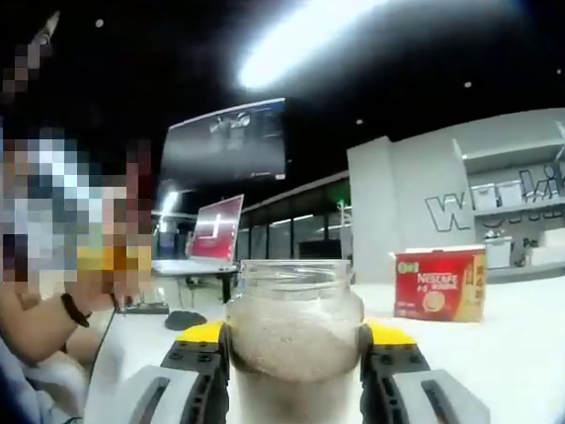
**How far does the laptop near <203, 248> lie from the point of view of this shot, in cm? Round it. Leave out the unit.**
78

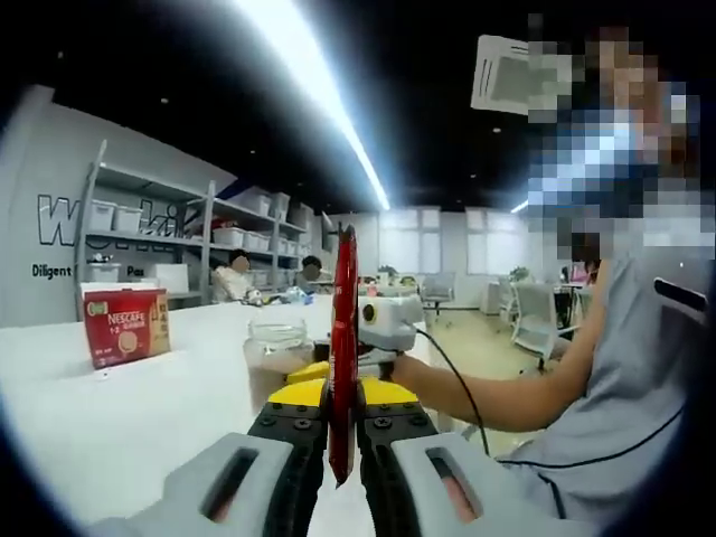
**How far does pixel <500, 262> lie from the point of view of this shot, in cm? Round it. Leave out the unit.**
452

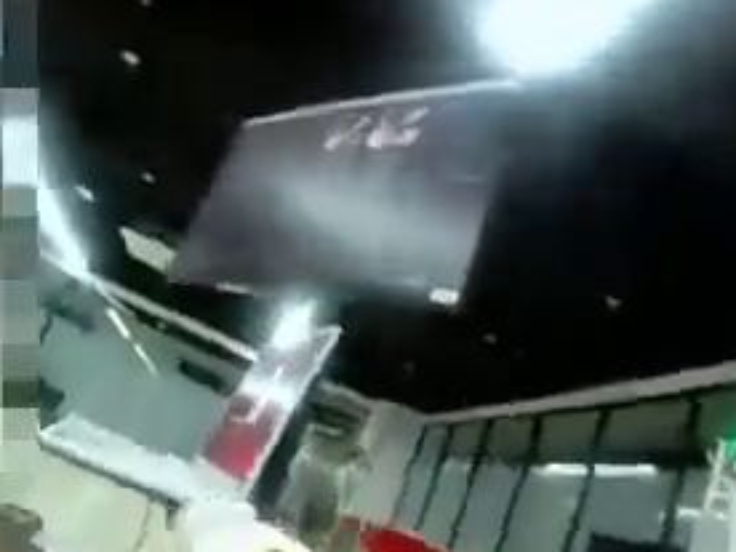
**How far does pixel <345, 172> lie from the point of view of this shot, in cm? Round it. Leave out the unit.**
83

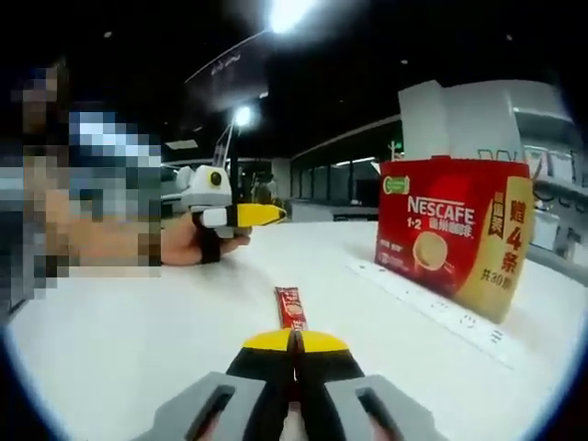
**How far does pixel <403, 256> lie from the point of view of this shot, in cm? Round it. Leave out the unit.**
25

